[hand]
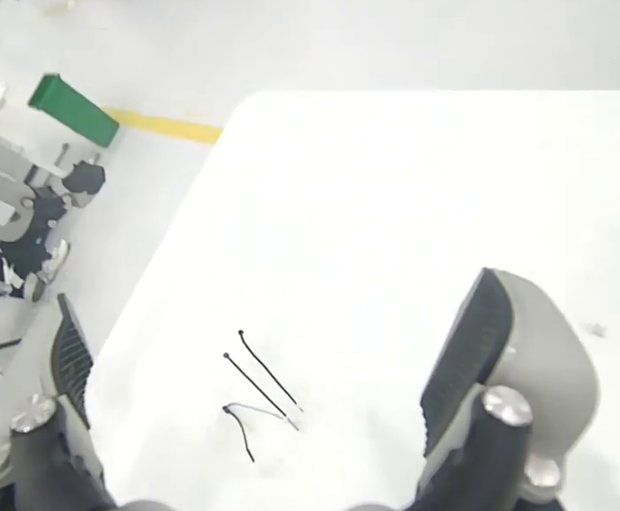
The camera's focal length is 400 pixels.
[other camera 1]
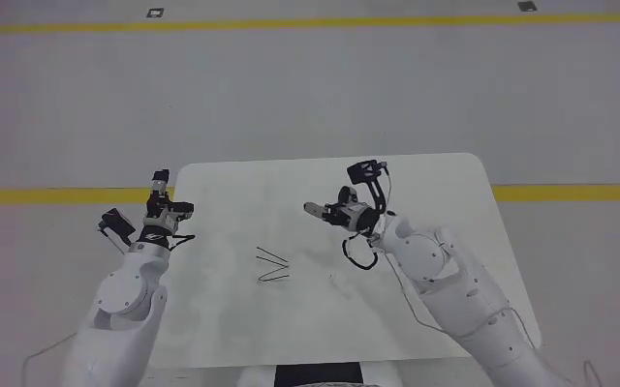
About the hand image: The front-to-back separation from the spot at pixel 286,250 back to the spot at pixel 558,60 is 0.698 m.
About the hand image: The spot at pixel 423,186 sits 0.384 m from the camera.
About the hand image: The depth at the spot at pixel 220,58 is 2.164 m.
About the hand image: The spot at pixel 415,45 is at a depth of 1.441 m.
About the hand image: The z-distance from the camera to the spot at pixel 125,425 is 0.467 m.
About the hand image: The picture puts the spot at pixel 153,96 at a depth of 2.468 m.
